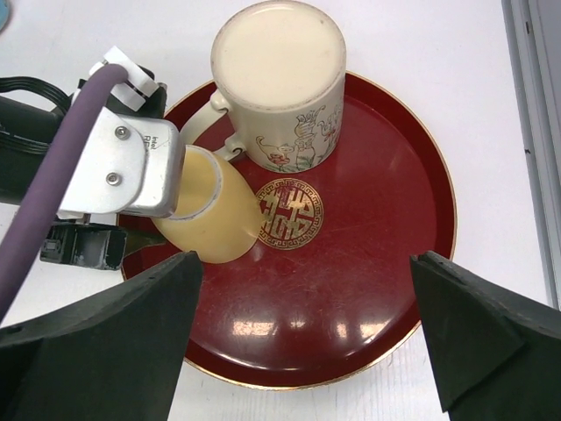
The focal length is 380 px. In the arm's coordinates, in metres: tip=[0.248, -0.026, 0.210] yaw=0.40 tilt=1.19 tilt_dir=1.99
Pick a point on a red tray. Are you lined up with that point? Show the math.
Red tray: at (306, 310)
Where the gripper would land if lowered vertically: (317, 300)
Gap right in the image ≈ -0.010 m
Gap up in the image ≈ -0.009 m
Image right, in the arm's axes = (cos(yaw), sin(yaw)) = (cos(0.40), sin(0.40)) = (0.921, 0.389)
Image up, in the arm's axes = (-sin(yaw), cos(yaw)) = (-0.389, 0.921)
Move = gap right × image right + gap up × image up = -0.010 × (0.921, 0.389) + (-0.009) × (-0.389, 0.921) = (-0.006, -0.012) m
New position = tip + move = (0.248, -0.026) + (-0.006, -0.012) = (0.242, -0.038) m
Distance to move = √((-0.006)² + (-0.012)²) = 0.013 m
Lined up (within 0.02 m)? 0.013 < 0.02, so yes
